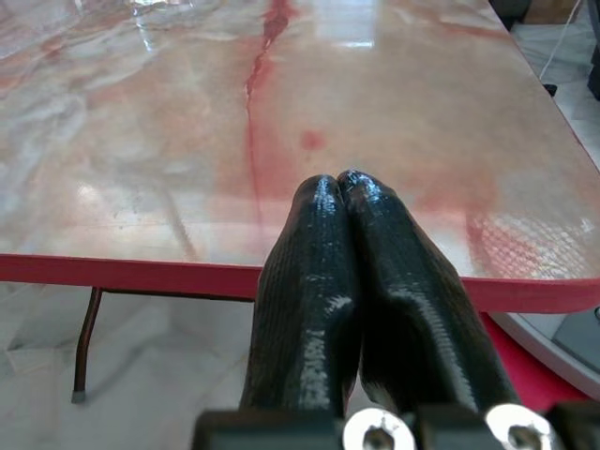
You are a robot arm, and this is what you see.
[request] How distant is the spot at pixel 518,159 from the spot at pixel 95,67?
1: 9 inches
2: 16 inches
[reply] 1: 9 inches
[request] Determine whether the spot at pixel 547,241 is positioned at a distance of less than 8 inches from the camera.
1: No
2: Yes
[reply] 2: Yes
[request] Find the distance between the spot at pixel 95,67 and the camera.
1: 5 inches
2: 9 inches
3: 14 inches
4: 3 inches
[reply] 2: 9 inches
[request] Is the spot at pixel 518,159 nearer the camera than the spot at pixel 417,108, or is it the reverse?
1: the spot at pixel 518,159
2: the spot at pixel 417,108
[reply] 1: the spot at pixel 518,159
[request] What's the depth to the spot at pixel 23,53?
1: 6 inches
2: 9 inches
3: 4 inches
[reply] 2: 9 inches
